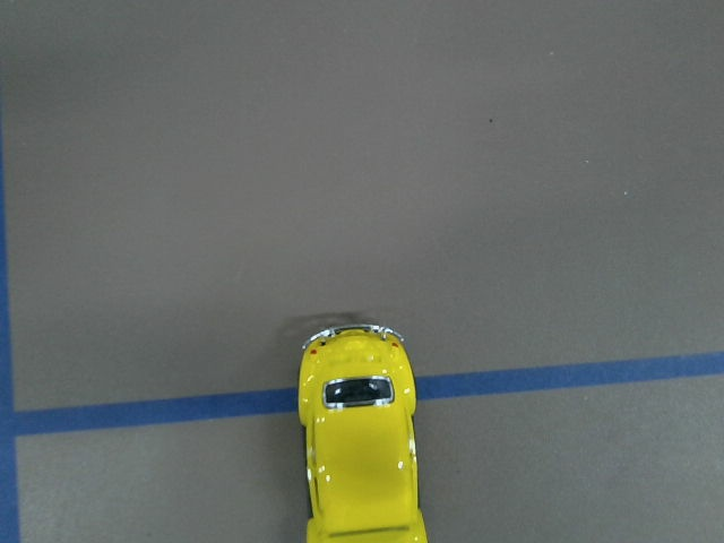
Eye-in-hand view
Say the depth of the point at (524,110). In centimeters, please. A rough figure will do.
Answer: About 23 centimeters from the camera.
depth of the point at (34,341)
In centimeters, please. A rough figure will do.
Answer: Roughly 22 centimeters from the viewpoint.
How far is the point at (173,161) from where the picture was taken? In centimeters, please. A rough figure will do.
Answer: Roughly 22 centimeters from the viewpoint.
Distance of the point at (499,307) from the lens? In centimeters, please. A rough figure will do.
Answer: 23 centimeters, roughly.
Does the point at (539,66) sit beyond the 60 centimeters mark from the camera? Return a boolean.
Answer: False
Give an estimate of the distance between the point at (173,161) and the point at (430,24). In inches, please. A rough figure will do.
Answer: It's about 5 inches.
